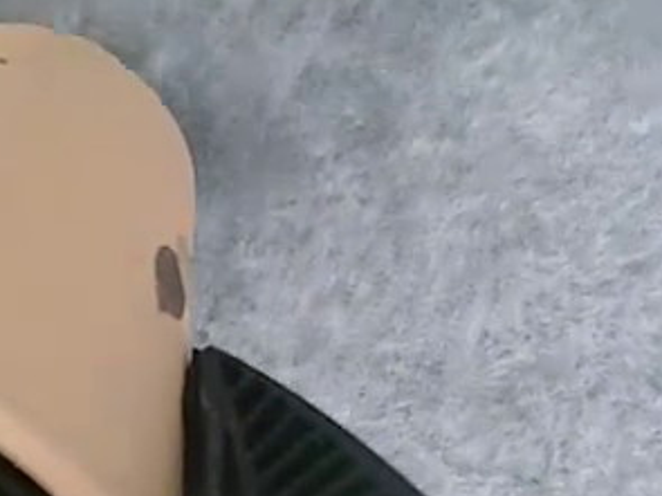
What is the distance between the camera and the spot at x=649, y=140 (meters)? Just the number.
0.18

What's the distance from my viewpoint to the spot at x=373, y=315 (meters)? Just the number.
0.19

Which object has the greater depth, the spot at x=180, y=108 or the spot at x=290, y=414?
spot at x=180, y=108

How distant is the spot at x=261, y=254 from the spot at x=649, y=140 (meters)? Just the number.
0.07

Find out if the spot at x=613, y=250 is farther than 0.46 m from the camera
Answer yes or no.
no

Depth to the spot at x=591, y=86, please. (Unit: meters) Just the number.
0.18

Give the depth of the spot at x=261, y=254 relative to the camera. (Unit: meters) Just the number.
0.18

Let me check the distance from the spot at x=373, y=315 to the spot at x=290, y=414. (Unit: meters) Just the number.
0.07

